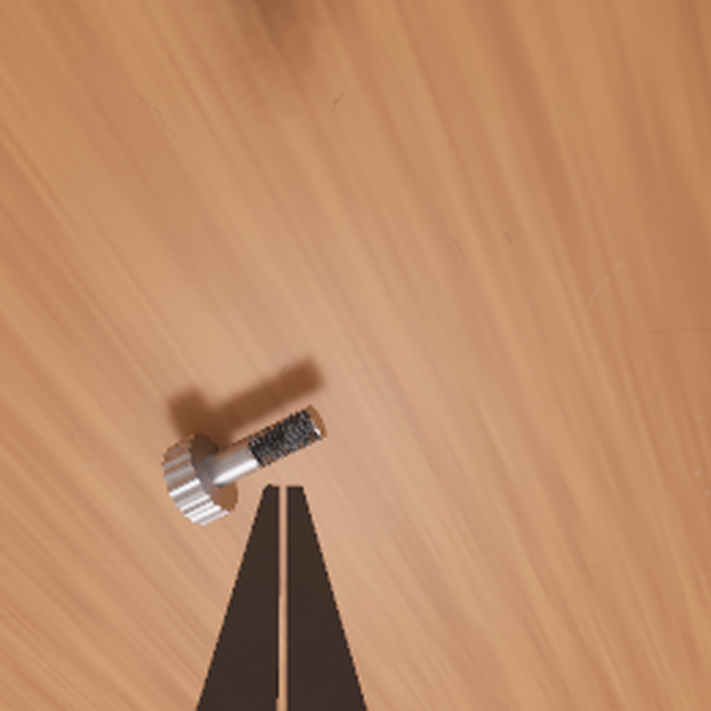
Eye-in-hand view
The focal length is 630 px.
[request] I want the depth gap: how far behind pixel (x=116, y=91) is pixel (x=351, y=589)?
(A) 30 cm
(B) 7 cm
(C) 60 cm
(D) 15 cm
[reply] (B)
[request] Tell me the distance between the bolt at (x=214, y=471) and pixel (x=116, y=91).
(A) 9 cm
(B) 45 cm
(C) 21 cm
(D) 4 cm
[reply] (A)
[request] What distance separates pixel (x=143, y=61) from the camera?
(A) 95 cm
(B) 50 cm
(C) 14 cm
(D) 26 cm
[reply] (C)
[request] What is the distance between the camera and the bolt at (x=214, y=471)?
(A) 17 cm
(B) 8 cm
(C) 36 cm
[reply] (A)
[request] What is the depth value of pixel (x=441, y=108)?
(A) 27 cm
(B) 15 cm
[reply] (B)
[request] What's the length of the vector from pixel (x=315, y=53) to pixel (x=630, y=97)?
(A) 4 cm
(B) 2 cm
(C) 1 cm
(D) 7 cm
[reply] (D)
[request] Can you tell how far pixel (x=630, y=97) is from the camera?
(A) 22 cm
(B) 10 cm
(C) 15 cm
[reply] (C)
